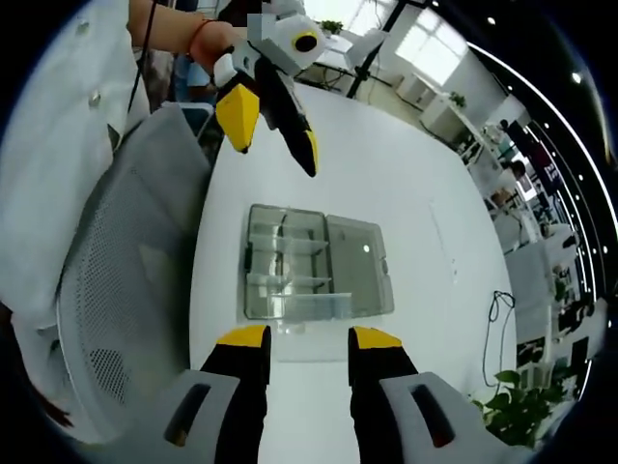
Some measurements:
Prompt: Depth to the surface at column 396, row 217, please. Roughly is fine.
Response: 44 centimetres

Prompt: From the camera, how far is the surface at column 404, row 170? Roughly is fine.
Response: 56 centimetres

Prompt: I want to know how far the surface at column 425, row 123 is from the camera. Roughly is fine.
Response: 296 centimetres

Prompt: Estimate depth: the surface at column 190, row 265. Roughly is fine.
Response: 29 centimetres

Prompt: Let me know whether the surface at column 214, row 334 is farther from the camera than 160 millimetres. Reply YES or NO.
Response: YES

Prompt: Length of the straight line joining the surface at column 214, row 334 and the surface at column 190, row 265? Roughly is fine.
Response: 12 centimetres

